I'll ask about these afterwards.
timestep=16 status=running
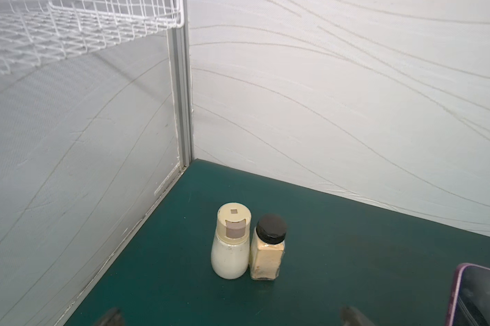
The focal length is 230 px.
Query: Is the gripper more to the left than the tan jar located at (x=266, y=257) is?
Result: Yes.
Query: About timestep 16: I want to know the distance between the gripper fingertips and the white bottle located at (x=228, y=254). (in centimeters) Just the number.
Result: 25.6
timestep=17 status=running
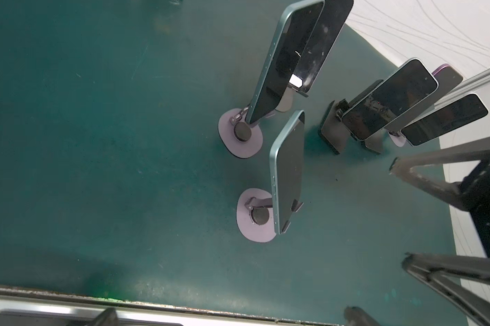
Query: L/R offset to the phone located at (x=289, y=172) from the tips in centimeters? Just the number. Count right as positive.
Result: 6.8
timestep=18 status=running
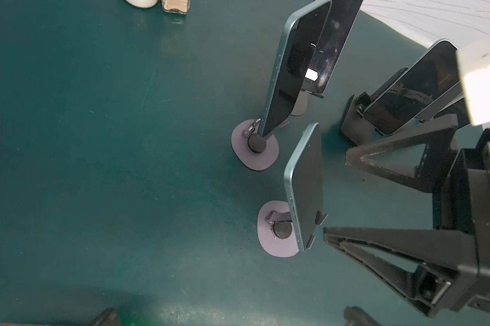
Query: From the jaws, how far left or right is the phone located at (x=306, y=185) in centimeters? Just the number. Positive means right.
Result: 7.8
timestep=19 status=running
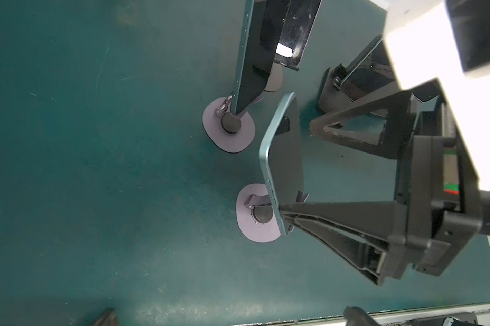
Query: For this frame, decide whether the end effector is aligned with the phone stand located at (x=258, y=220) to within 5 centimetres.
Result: No.
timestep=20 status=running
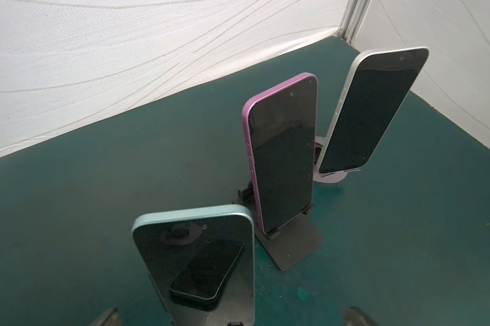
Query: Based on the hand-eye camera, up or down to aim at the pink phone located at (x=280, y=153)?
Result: up
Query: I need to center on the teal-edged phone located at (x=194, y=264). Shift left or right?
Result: left
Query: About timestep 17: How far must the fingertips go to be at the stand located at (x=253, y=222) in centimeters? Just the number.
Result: 28.4
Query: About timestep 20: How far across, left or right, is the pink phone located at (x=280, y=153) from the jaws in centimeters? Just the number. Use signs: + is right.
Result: 4.6
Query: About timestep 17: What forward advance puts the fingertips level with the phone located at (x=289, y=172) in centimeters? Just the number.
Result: 17.7
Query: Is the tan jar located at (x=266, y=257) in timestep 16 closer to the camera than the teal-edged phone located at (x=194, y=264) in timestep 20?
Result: No.
